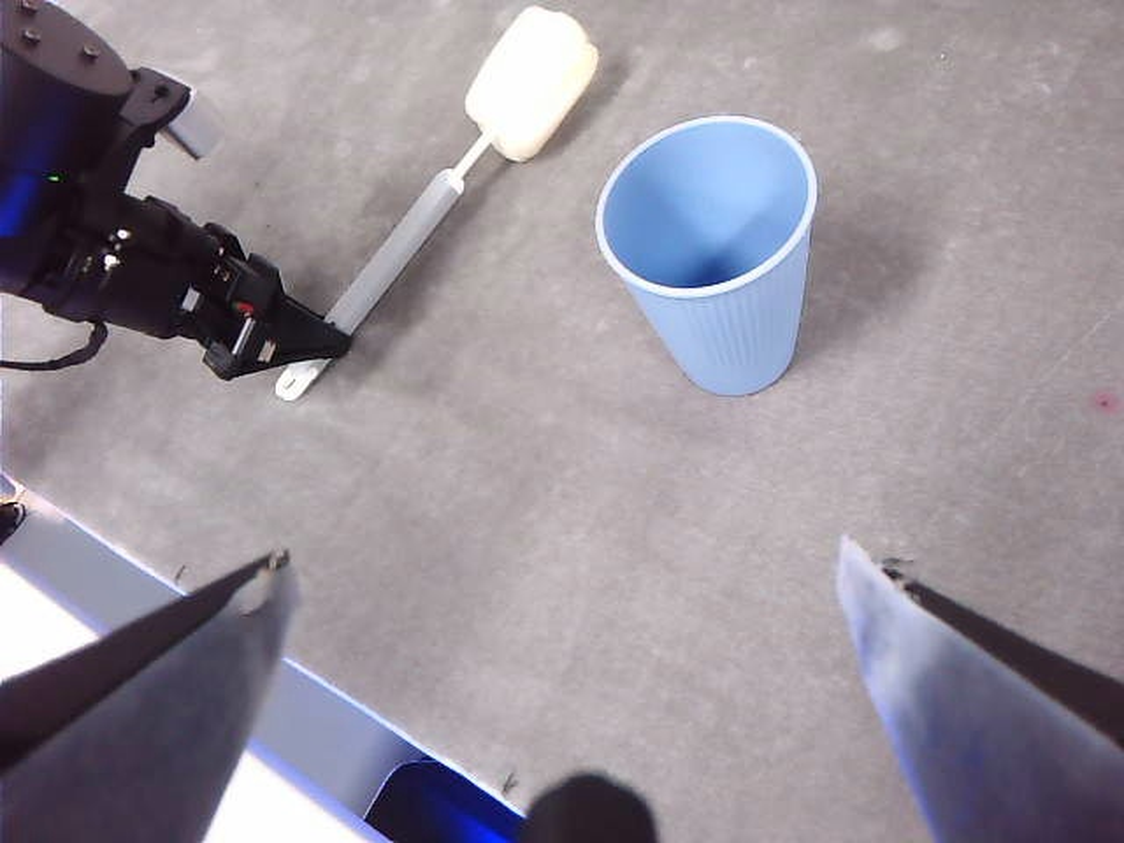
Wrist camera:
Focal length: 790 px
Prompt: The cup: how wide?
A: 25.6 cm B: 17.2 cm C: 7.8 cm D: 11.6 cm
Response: C: 7.8 cm

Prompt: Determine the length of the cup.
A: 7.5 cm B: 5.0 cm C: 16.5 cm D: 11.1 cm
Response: D: 11.1 cm

